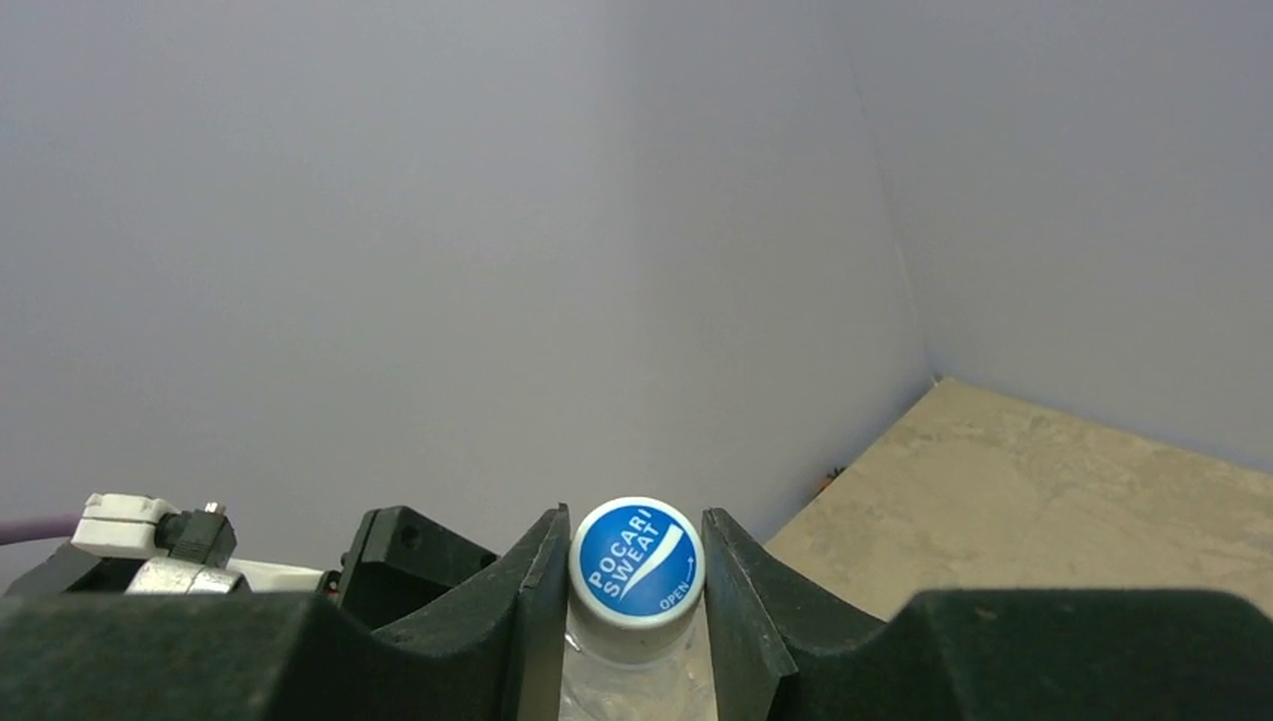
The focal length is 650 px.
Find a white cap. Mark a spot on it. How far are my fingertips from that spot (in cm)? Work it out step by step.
Where the fingertips would meet: pixel (637, 529), depth ≈ 14.6 cm
White cap: pixel (634, 544), depth ≈ 13.2 cm
Ahead = object depth - fingertip depth = 13.2 - 14.6 = -1.4 cm
Right of the fingertips ≈ 0.0 cm
Down from the fingertips ≈ 0.0 cm
Straight-line distance = √(ahead² + right² + down²) = √((-1.4)² + 0.0² + 0.0²) = 1.4 cm
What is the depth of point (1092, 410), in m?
0.737
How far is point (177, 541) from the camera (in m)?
0.180
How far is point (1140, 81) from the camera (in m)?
0.513
